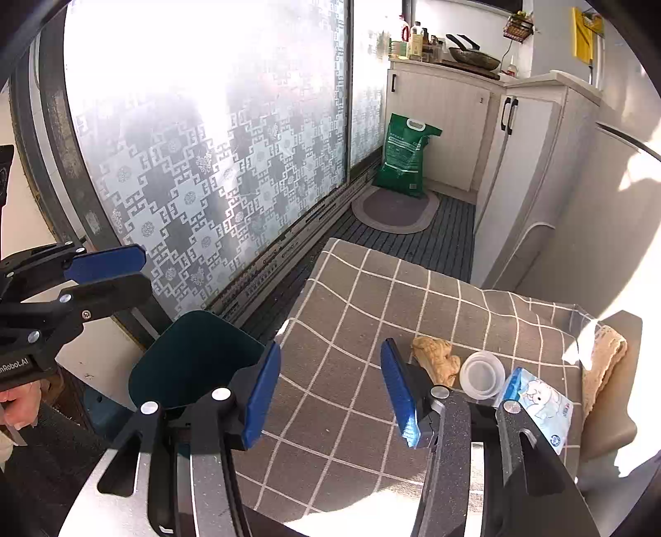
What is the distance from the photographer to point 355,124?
3.326 feet

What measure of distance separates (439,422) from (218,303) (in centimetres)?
64.8

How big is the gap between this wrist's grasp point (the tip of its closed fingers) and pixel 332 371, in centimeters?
5.5

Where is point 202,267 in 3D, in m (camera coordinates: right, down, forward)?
(-0.298, -0.025, 0.538)

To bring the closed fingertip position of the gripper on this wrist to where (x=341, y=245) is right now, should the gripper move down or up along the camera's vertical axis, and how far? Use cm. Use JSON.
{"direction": "up", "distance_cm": 6.9}

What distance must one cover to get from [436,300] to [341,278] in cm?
8.7

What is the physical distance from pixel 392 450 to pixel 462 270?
88.9 cm

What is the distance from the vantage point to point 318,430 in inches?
5.52

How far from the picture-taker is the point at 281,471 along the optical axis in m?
0.121

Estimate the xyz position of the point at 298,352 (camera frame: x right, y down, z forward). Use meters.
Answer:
(-0.021, 0.051, 0.168)

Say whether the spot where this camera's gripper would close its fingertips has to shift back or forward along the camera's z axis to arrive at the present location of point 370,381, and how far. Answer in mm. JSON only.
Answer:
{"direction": "forward", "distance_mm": 46}

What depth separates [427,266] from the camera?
890mm

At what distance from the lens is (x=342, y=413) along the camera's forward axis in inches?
6.10

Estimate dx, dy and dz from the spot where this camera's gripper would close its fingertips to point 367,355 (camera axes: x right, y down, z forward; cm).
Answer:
(2.8, 2.3, 6.0)

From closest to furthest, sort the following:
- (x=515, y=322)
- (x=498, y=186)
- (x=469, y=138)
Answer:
(x=515, y=322) → (x=498, y=186) → (x=469, y=138)

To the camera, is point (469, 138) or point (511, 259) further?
point (469, 138)

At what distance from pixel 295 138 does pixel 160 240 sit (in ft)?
1.547

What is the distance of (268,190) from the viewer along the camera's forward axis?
0.652 meters

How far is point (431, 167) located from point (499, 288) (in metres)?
0.970

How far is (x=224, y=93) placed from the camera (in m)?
0.383

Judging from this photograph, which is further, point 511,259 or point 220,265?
point 220,265

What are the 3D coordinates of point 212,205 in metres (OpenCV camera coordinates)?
(-0.258, -0.160, 0.500)

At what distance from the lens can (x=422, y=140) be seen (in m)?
1.093

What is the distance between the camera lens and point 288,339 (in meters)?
0.169

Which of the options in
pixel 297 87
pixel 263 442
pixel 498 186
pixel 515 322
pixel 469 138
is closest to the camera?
pixel 263 442

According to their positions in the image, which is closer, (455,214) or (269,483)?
(269,483)

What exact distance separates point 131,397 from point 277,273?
1.945 feet
